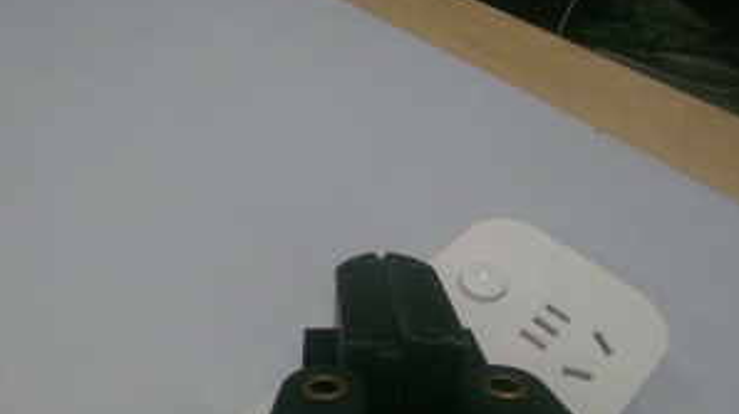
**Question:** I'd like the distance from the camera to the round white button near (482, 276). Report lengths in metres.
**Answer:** 0.164 metres

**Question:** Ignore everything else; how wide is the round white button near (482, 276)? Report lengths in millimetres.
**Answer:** 14 millimetres

